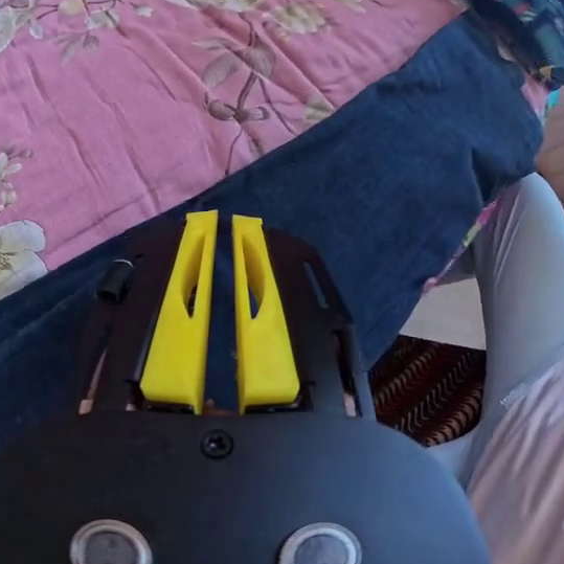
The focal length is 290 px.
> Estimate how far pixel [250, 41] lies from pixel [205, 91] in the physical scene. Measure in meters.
0.081 meters
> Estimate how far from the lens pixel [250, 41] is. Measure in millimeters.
222 millimeters
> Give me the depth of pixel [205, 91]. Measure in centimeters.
21.1 centimeters
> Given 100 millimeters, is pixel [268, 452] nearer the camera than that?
yes
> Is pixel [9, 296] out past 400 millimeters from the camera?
no
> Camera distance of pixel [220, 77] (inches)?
8.5 inches
